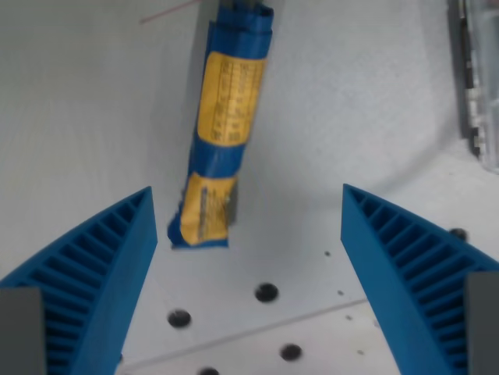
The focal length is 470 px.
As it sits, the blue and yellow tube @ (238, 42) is 38 mm tall.
